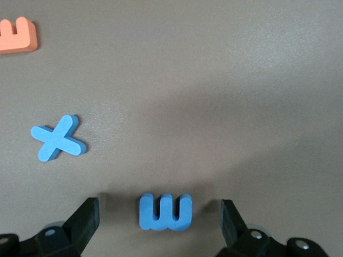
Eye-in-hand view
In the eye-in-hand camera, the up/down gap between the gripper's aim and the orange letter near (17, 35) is 12.8 cm up.
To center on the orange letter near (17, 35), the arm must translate left.
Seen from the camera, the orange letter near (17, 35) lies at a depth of 13.9 cm.
